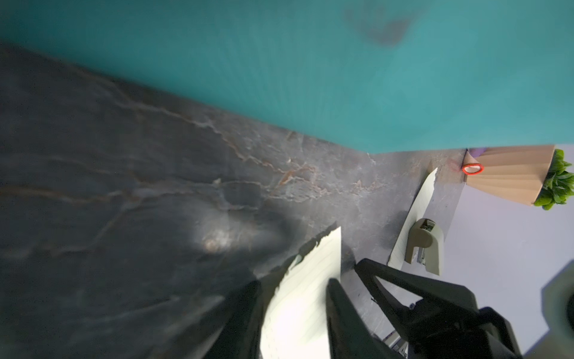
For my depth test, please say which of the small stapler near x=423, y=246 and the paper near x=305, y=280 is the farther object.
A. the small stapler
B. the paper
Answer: A. the small stapler
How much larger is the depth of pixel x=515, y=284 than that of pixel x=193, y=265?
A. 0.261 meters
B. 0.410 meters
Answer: B. 0.410 meters
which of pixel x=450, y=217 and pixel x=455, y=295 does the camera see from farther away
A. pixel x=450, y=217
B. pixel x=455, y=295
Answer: A. pixel x=450, y=217
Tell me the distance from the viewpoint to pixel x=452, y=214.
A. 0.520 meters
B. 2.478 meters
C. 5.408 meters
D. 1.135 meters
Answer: A. 0.520 meters
